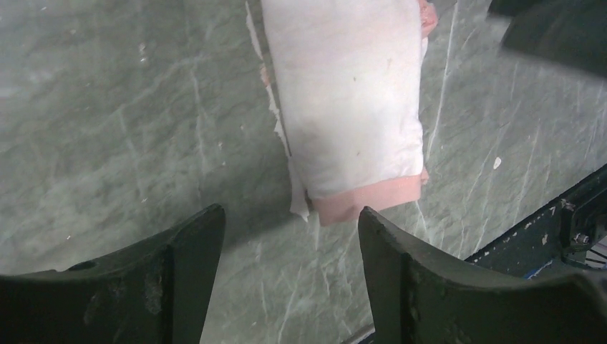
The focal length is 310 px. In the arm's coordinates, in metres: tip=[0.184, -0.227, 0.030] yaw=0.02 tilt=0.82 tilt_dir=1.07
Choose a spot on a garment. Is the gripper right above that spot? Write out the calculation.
Garment: pixel (348, 48)
Where the gripper would land: (273, 199)
Error right in the picture ≈ 0.033 m
Error up in the picture ≈ 0.076 m
Picture right, in the arm's axes = (cos(yaw), sin(yaw)) = (cos(0.02), sin(0.02)) = (1.000, 0.020)
Picture up, in the arm's axes = (-sin(yaw), cos(yaw)) = (-0.020, 1.000)
Move = error right * picture right + error up * picture up = 0.033 * (1.000, 0.020) + 0.076 * (-0.020, 1.000) = (0.031, 0.077) m
Goal = tip + move = (0.184, -0.227) + (0.031, 0.077) = (0.215, -0.150) m
Distance to move = sqrt(0.031^2 + 0.077^2) = 0.083 m
Lined up (within 0.02 m)? 0.083 >= 0.02, so no
